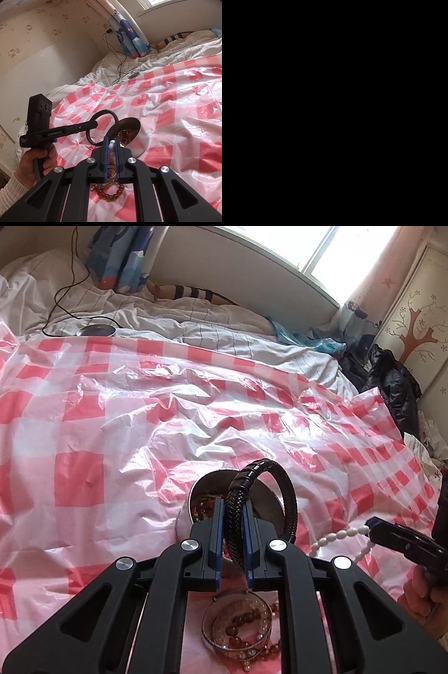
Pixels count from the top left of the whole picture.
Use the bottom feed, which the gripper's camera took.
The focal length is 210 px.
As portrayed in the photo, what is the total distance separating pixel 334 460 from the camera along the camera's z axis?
1.201 feet

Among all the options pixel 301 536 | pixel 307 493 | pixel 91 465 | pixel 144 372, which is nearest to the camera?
pixel 91 465

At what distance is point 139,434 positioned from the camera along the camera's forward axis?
23.7 cm

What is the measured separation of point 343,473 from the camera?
0.354 meters

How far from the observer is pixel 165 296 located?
65.5 centimetres

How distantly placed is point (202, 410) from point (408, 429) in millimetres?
920

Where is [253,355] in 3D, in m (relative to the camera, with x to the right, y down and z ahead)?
(0.091, -0.303, 0.628)

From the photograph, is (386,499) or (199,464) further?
(386,499)

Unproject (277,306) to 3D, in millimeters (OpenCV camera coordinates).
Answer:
(288, -788, 953)

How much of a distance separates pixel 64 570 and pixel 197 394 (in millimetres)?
320

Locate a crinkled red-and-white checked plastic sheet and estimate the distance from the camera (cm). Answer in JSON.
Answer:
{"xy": [93, 419], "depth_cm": 21.0}

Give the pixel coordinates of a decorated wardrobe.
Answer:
[445, 330]

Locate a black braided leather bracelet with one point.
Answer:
[259, 498]

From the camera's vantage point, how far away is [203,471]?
26.1 centimetres

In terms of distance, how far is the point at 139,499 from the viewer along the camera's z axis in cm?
19.1

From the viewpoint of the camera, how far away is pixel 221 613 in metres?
0.151

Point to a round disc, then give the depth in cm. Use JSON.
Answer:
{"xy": [97, 330], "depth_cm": 37.9}

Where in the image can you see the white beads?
[339,535]

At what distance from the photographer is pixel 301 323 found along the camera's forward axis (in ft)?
3.532

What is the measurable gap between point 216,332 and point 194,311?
0.147 m

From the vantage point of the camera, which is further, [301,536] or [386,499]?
[386,499]

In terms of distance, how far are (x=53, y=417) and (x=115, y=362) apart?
0.584 ft
